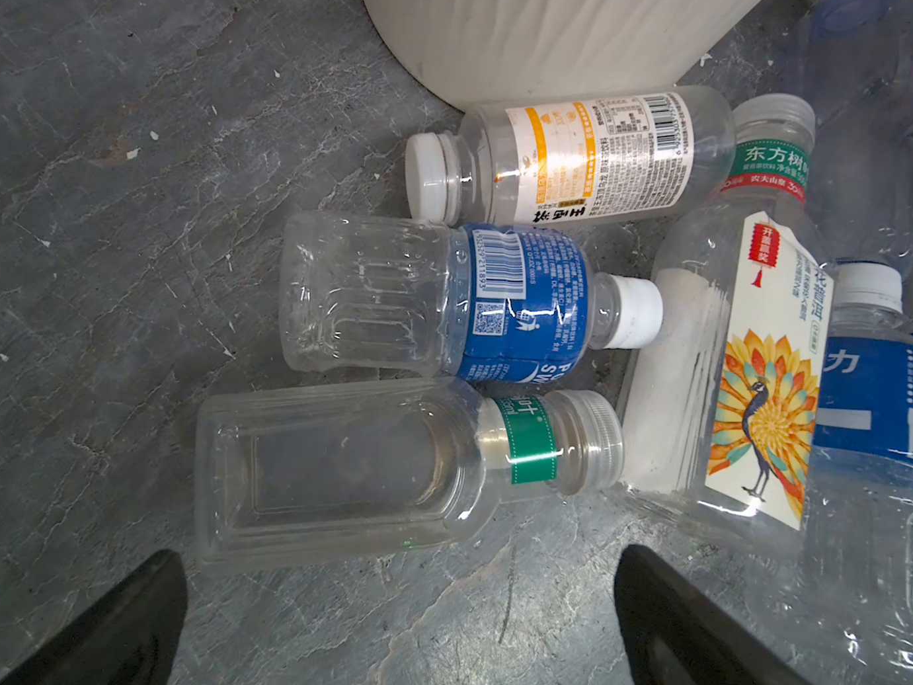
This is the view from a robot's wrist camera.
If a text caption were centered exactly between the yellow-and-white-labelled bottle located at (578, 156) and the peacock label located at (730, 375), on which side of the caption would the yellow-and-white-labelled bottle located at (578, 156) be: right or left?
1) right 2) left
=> 2)
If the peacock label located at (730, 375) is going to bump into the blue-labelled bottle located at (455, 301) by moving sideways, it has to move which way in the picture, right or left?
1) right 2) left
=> 2)
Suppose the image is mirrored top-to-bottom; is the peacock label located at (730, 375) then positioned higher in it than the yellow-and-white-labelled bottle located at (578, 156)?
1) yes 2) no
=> 1)
